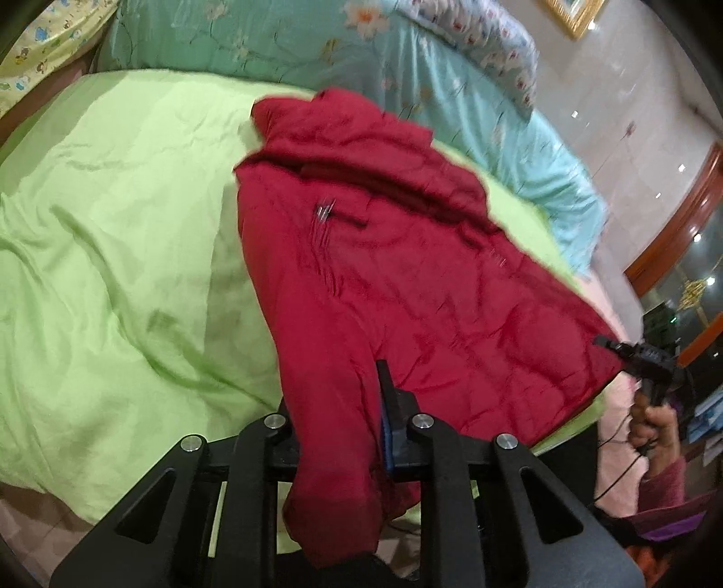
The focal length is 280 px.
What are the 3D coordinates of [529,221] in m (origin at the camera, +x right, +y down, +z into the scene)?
(0.591, -0.243, 0.756)

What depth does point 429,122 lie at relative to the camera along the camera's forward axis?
24.29 inches

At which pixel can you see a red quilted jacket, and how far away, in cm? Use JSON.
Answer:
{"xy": [406, 281], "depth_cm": 27.0}

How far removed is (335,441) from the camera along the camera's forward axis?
0.231ft

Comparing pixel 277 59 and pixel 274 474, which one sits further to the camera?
pixel 277 59

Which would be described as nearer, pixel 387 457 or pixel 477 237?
pixel 387 457

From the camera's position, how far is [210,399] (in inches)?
6.10

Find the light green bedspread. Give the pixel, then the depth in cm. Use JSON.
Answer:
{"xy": [112, 272], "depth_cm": 15.8}

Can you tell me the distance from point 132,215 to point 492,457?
30.5 centimetres

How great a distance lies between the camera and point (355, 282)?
0.237m

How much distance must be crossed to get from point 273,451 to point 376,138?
387 millimetres

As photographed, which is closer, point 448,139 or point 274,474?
point 274,474

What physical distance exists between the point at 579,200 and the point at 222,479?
129.6 centimetres

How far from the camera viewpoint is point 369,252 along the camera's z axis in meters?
0.270

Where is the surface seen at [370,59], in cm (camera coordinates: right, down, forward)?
(4.7, -53.0, 45.9)

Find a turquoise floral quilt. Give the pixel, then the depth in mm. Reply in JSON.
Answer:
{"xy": [361, 59], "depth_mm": 457}

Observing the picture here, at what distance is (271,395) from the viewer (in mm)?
174

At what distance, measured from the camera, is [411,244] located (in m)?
0.309

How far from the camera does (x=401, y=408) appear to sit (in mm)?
85

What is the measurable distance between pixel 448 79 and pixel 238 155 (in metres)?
0.582
